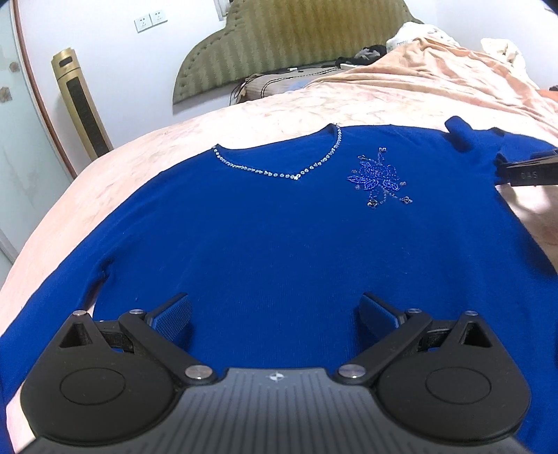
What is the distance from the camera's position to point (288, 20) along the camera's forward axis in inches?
45.03

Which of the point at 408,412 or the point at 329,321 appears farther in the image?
the point at 329,321

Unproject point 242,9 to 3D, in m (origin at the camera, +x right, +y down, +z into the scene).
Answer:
(-0.190, -1.225, 1.031)

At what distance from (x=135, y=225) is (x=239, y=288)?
18.7cm

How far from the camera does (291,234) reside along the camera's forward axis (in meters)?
0.229

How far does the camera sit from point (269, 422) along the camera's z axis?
0.044 metres

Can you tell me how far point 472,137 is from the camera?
26.7 cm

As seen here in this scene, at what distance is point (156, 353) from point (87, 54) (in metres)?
1.624

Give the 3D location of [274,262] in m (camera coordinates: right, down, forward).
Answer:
(-0.002, 0.024, 0.210)

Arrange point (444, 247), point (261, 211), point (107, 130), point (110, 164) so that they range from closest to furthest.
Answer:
point (444, 247)
point (261, 211)
point (110, 164)
point (107, 130)

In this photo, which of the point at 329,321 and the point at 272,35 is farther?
the point at 272,35

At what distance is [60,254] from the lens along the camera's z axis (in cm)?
29.1

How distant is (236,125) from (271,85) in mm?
670

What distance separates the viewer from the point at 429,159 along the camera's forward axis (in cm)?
27.8

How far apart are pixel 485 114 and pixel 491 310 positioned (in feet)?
1.496

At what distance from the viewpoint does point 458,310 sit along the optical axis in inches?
5.43

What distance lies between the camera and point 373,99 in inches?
19.26

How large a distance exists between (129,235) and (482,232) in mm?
371

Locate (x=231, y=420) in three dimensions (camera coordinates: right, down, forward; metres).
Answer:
(-0.010, 0.039, 0.044)

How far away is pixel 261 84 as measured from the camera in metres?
1.091

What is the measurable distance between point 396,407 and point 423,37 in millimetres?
1006

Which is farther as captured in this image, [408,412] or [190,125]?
[190,125]

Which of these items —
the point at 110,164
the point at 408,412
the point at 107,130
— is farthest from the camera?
the point at 107,130
